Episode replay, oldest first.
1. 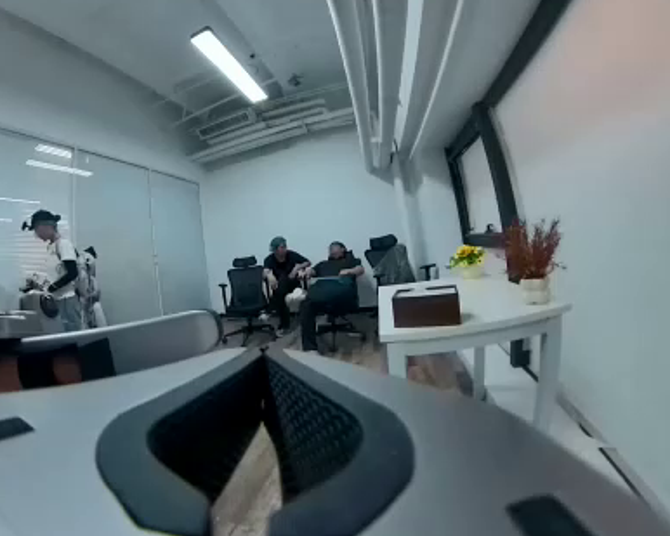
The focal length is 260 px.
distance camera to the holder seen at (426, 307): 84 cm.
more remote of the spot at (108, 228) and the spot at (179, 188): The spot at (179, 188).
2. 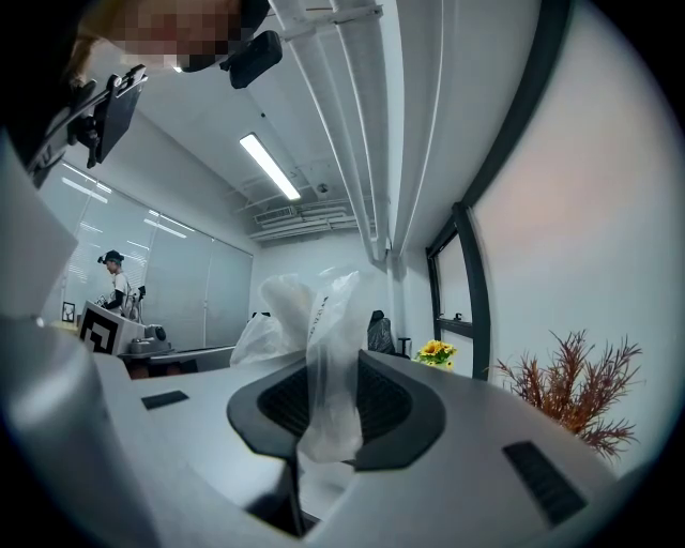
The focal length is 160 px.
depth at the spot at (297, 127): 170 cm.
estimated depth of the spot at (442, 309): 164 cm.
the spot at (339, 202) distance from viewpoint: 311 cm.
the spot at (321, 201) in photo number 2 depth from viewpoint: 314 cm.
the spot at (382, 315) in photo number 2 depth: 255 cm.
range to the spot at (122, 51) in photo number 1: 167 cm.
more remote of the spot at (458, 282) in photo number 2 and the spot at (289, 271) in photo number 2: The spot at (289, 271) in photo number 2.
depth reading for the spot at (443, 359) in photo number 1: 234 cm.
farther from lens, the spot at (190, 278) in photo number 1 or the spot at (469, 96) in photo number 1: The spot at (190, 278) in photo number 1.
